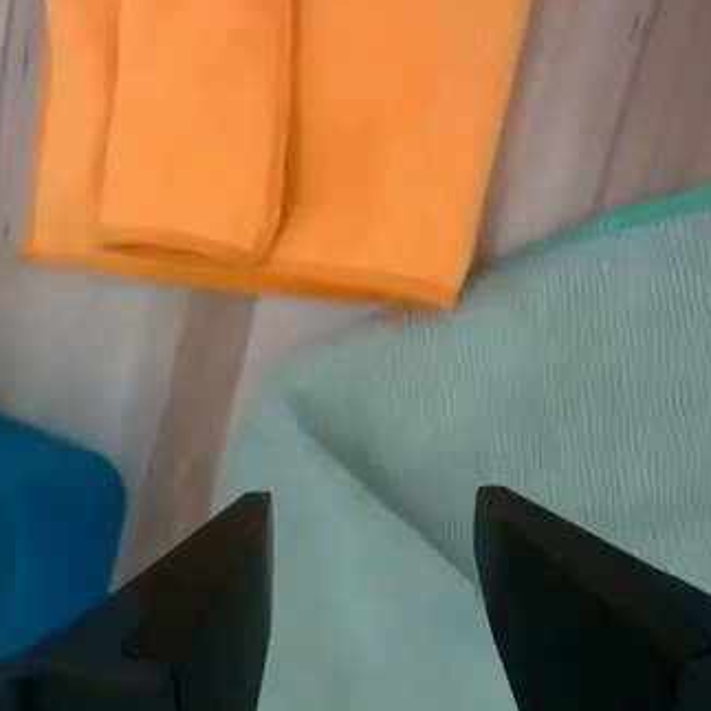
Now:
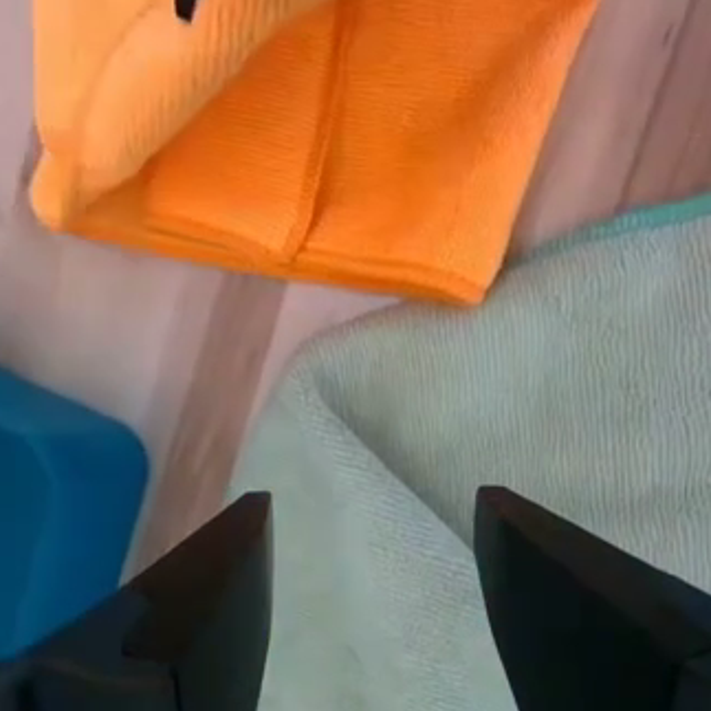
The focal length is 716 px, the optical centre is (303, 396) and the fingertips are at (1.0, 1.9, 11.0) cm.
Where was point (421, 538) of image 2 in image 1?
[404, 556]
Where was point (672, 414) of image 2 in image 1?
[660, 421]
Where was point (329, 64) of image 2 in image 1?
[281, 61]
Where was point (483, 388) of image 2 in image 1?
[462, 400]
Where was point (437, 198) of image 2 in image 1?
[400, 200]
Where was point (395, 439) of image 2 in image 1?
[374, 456]
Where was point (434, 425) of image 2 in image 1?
[415, 440]
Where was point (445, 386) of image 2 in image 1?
[424, 399]
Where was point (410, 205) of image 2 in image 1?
[373, 208]
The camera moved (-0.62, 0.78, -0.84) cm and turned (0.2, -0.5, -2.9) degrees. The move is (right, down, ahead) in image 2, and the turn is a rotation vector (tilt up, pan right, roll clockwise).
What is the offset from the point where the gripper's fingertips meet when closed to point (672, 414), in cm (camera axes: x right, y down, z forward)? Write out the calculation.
Match in image 1: (660, 421)
Lens distortion: small
Without the rotation = (660, 421) rotated by (-0.2, 0.5, 2.9) degrees = (666, 442)
Shift in y = 442 - 414 = 28 px
Pixels from centre = 442 - 396 = 46 px
Depth = (focal length · move down - pixels from centre · move ahead) / shift = (716 · 0.78 - 46 · (-0.84)) / 28 = (558.48 - (-38.64)) / 28 = 597.12 / 28 = 21.3 cm
Right of the camera = (x - centre x) · depth / focal length = (672 - 303) · 21.3 / 716 = 11.0 cm
Down from the camera = (y - centre y) · depth / focal length = (414 - 396) · 21.3 / 716 = 0.5 cm
From the fingertips = (right, down, depth) - fingertips = (11.0, 0.5, 21.3) - (1.0, 1.9, 11.0) = (10.0, -1.4, 10.3) cm
Would the fingertips close on that exact spot? no
